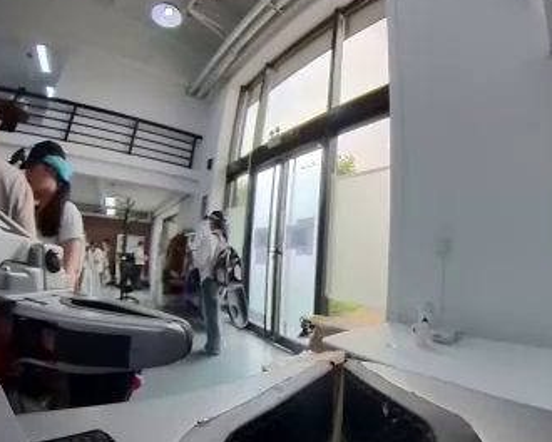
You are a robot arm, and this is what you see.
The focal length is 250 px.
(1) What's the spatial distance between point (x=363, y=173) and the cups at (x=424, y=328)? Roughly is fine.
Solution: ~1.6 metres
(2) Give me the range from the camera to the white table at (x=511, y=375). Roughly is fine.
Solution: ~0.5 metres
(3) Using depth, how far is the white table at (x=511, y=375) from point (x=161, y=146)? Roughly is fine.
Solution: ~5.7 metres
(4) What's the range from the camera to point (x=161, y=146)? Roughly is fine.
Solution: ~4.9 metres
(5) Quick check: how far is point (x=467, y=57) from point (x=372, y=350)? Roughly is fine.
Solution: ~1.9 metres
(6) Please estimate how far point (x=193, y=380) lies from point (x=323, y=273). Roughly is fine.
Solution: ~1.5 metres
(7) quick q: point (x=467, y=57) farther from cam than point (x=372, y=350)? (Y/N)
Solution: Y
